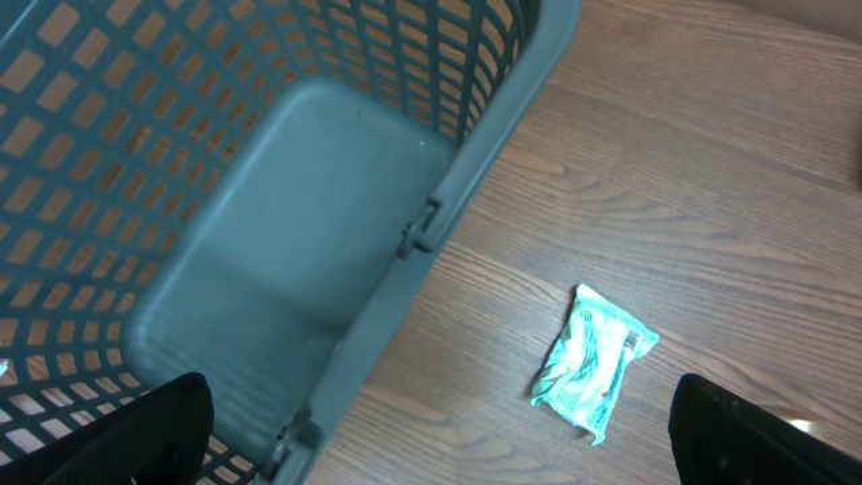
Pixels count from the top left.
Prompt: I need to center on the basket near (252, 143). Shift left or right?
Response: Left

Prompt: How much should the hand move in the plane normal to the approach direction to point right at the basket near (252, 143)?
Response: Left 0.194 m, down 0.036 m

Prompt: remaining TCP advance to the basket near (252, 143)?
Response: 0.395 m

